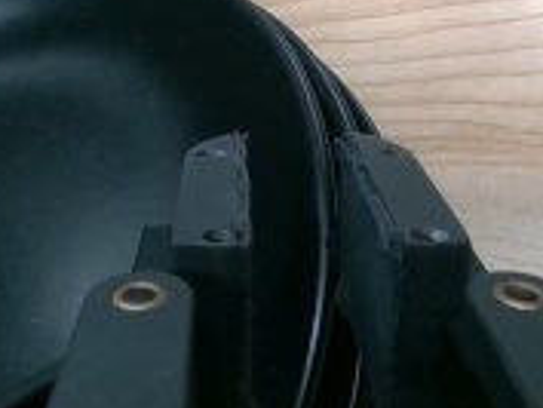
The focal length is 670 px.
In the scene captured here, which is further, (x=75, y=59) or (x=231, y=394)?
(x=75, y=59)

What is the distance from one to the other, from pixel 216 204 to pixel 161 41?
10.5 cm

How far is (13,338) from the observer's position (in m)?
0.151

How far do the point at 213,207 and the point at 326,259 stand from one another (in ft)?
0.067

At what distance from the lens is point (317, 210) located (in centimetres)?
9.9

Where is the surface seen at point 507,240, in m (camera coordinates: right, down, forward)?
(0.051, 0.008, 0.150)

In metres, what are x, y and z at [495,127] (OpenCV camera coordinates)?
(0.055, -0.019, 0.165)

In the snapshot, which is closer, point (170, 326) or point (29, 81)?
point (170, 326)

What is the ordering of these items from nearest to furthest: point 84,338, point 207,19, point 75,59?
point 84,338 → point 207,19 → point 75,59

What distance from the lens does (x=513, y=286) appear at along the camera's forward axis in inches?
2.91

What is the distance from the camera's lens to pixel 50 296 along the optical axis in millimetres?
156

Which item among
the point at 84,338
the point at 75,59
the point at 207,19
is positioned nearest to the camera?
the point at 84,338

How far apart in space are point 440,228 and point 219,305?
0.085 ft

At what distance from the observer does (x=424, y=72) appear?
0.597 feet

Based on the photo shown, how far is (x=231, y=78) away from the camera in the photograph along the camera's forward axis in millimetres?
154

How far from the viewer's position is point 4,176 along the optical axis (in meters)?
0.181

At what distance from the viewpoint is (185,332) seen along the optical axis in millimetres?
64

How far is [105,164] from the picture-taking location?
0.553ft

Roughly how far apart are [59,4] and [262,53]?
86 mm

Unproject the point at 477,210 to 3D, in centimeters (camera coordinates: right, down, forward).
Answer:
(4.7, 0.1, 15.6)

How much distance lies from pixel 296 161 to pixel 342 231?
0.025m

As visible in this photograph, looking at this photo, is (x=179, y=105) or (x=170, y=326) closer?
(x=170, y=326)
